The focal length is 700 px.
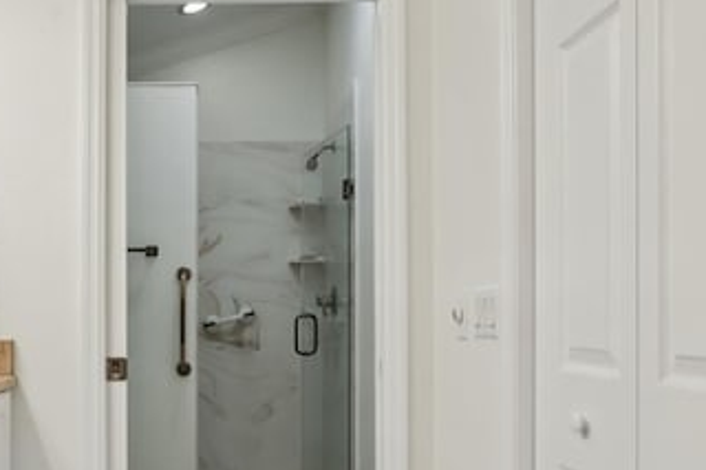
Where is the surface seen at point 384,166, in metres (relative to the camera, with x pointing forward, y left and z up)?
(2.15, -0.08, 0.19)

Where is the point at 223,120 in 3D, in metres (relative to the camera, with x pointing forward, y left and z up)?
(4.28, 0.79, 0.69)

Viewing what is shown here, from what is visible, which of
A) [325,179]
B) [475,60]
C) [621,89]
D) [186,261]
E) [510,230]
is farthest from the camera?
[325,179]

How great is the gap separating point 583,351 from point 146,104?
2.56 meters

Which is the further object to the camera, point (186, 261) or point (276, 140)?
point (276, 140)

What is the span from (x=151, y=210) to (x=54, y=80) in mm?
1303

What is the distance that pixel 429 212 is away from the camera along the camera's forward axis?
2150mm

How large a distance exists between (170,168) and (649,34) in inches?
98.0

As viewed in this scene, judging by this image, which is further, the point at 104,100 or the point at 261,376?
the point at 261,376

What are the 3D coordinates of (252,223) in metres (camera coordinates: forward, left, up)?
(4.28, 0.62, 0.06)

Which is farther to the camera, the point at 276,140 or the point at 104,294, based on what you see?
the point at 276,140

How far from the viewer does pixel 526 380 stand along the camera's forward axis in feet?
4.96

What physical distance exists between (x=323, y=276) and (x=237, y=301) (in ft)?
1.99

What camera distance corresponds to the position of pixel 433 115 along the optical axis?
2162mm

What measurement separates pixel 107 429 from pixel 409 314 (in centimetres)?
95

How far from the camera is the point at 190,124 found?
3.33 m

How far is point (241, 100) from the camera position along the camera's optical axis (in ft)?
14.1

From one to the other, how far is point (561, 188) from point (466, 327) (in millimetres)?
495

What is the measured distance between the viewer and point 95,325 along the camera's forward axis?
6.38 ft

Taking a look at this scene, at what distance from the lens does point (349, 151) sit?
3496mm

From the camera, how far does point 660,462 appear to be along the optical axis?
3.57 ft

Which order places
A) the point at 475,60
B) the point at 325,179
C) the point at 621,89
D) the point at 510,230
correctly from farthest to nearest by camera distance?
the point at 325,179 > the point at 475,60 > the point at 510,230 > the point at 621,89

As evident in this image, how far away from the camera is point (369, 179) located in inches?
123
